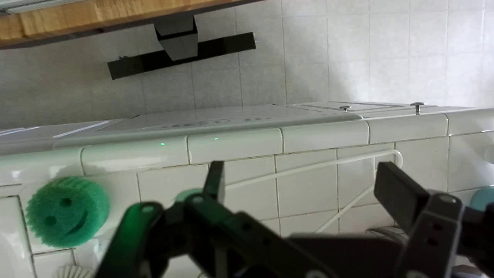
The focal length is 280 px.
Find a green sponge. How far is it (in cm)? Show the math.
Pixel: (67, 209)
Edge pixels: (48, 183), (88, 239)
Size in pixels = √((88 - 48)² + (239 - 183)²) = 69 px
Actual size ≈ 9.9 cm
Distance = focal length · actual size / size in pixels = 280 · 9.9 / 69 = 40.2 cm
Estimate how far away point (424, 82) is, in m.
1.595
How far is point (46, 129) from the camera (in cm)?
100.2
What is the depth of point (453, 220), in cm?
9.6
